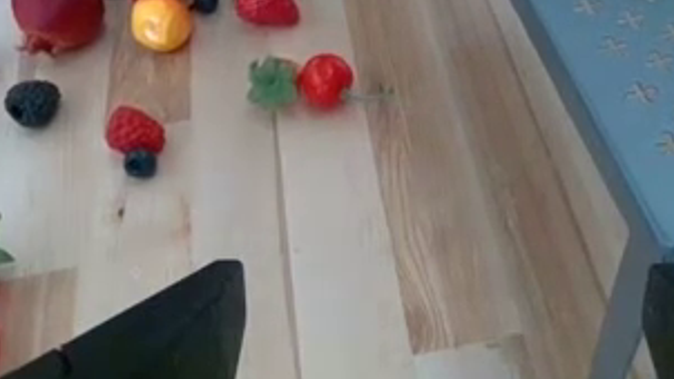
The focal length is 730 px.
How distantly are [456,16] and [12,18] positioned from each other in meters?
0.263

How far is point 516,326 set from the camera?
0.278 metres

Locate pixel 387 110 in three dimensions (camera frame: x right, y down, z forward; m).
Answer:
(0.025, -0.038, 0.351)

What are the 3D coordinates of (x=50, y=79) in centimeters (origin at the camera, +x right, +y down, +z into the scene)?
(-15.6, -6.0, 40.4)

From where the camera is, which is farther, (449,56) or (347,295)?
(449,56)

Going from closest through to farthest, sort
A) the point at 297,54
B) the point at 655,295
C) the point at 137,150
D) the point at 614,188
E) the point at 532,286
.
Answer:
the point at 655,295, the point at 614,188, the point at 532,286, the point at 137,150, the point at 297,54

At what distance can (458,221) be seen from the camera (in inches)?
12.18

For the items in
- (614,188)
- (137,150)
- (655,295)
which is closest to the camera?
(655,295)

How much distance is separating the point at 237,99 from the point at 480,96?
0.400ft

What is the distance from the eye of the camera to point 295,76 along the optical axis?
357 mm

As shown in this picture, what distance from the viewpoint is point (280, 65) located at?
0.355 meters

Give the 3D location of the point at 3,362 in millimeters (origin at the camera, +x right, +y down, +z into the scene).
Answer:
(-136, 71, 308)

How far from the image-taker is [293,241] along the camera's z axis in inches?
12.50

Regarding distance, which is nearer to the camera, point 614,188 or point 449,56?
point 614,188

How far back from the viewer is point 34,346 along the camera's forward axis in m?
0.310

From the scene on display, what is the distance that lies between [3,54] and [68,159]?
0.101m

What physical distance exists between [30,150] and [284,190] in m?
0.138

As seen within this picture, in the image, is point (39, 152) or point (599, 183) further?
point (39, 152)

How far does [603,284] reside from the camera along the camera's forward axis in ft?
0.924

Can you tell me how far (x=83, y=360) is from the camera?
7.5 centimetres

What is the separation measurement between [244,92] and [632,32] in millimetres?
233

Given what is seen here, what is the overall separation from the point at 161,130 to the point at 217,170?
3.7 cm

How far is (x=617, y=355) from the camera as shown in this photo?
0.209 m
